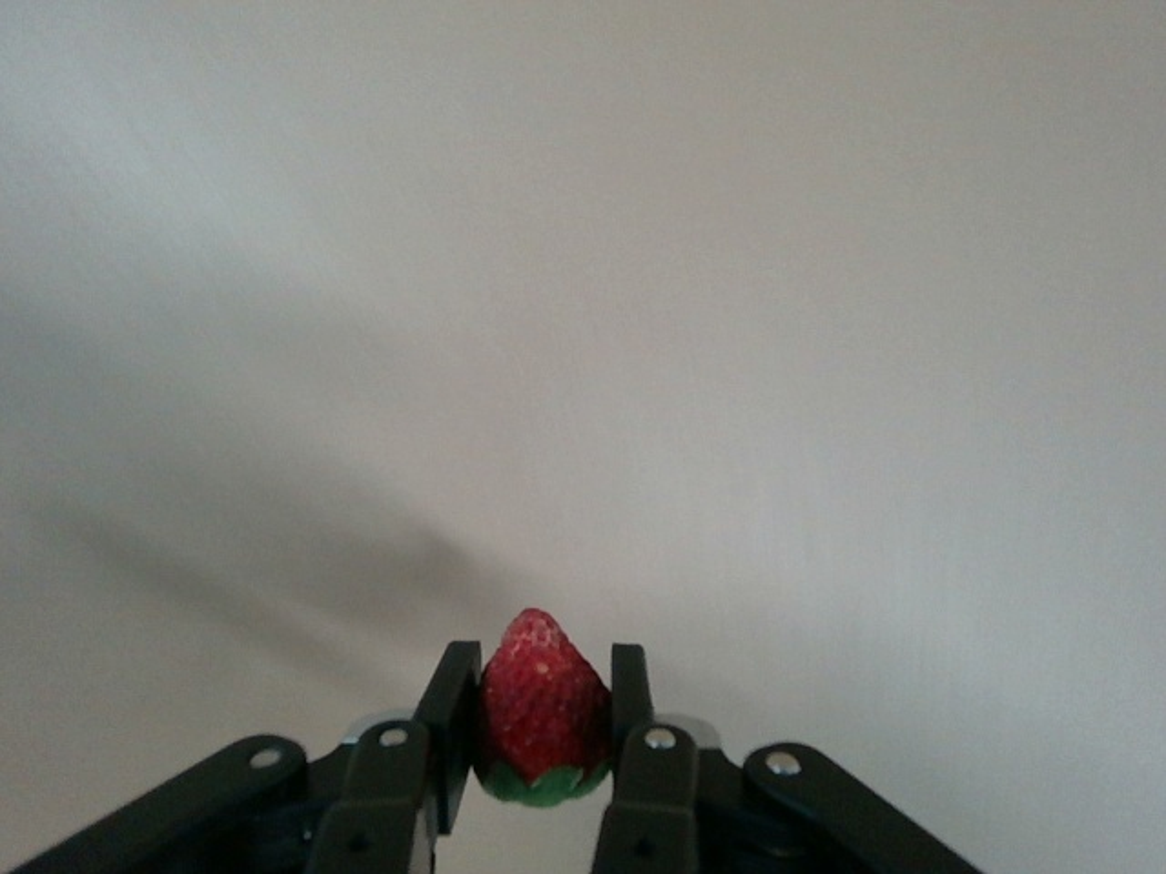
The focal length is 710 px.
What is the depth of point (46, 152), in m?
0.198
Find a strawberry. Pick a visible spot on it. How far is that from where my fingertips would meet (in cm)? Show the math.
Where the fingertips would meet: at (544, 711), depth: about 16.4 cm
Strawberry: at (543, 714), depth: about 13.0 cm
Forward = object depth - fingertip depth = 13.0 - 16.4 = -3.4 cm
Right of the fingertips: about 0.2 cm
Down from the fingertips: about -1.3 cm
Straight-line distance = sqrt(forward^2 + right^2 + down^2) = sqrt((-3.4)^2 + 0.2^2 + (-1.3)^2) = 3.6 cm
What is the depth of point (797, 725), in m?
0.233
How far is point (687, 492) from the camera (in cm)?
22.6
